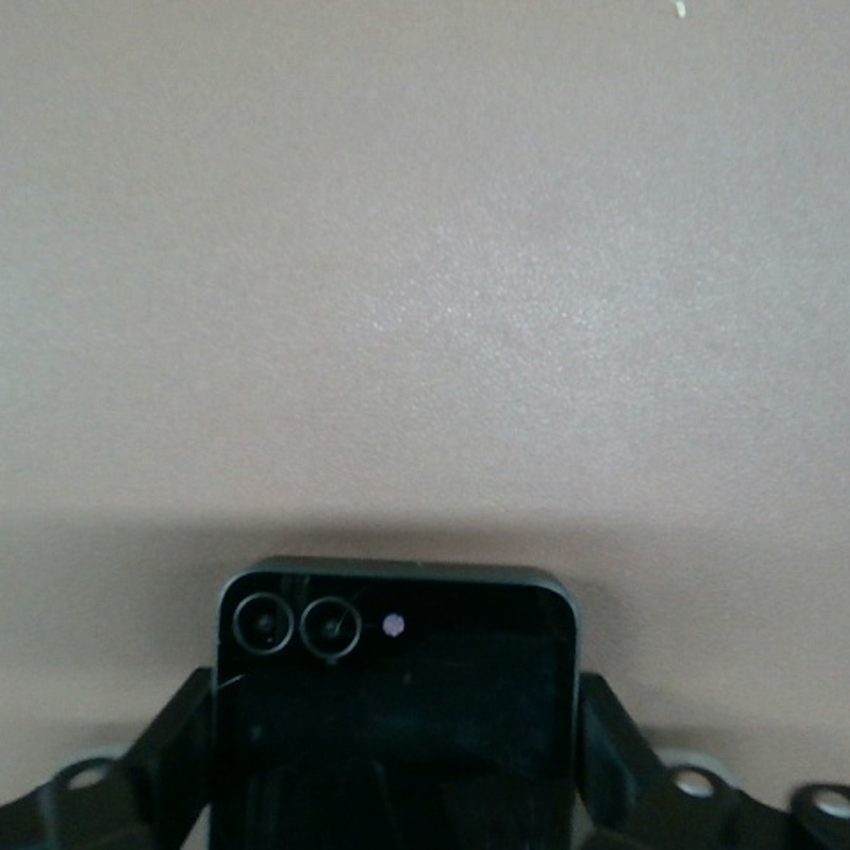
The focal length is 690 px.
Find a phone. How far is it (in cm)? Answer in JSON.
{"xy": [395, 700], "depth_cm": 12.8}
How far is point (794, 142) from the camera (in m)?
0.144
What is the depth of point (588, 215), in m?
0.145
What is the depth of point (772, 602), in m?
0.143
